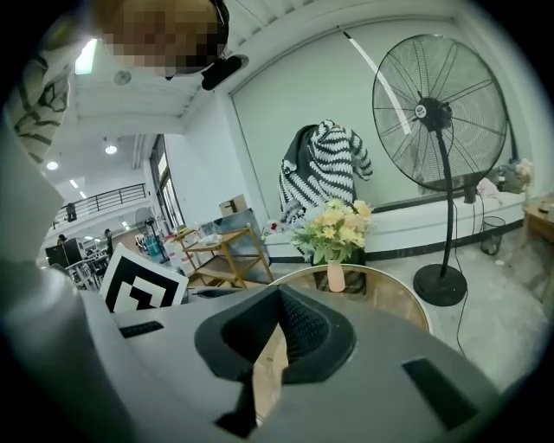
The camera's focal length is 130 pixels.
What's the depth to the spot at pixel (331, 243)? -> 0.31 meters.
Compute the depth of the spot at pixel (180, 180) in camera coordinates. -> 2.37 meters.
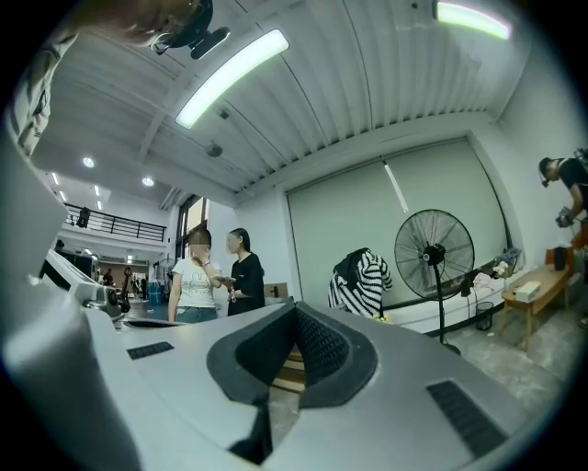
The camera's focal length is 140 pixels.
What's the depth to the spot at pixel (225, 263)? -> 2.67 meters.
Compute the depth of the spot at pixel (329, 172) in camera coordinates. -> 2.10 meters.
